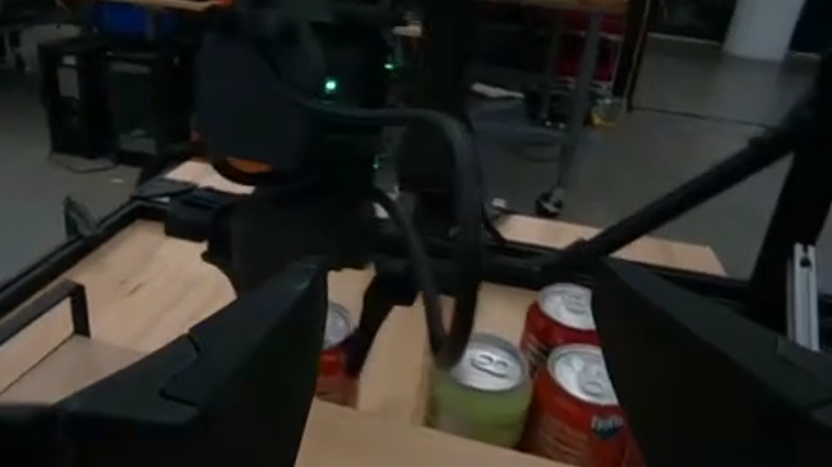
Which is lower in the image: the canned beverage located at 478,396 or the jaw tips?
The canned beverage located at 478,396 is lower in the image.
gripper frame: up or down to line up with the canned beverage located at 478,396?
In the gripper's own frame, the vertical direction toward the canned beverage located at 478,396 is down.
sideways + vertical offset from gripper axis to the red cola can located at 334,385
The sideways and vertical offset from the gripper's axis to the red cola can located at 334,385 is 6 centimeters left and 18 centimeters down.
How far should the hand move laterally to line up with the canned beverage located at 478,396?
Roughly 3 centimeters right for the canned beverage located at 478,396.
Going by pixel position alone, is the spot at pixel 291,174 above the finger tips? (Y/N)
Y.
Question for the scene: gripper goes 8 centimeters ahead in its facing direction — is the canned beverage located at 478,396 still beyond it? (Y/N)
Y
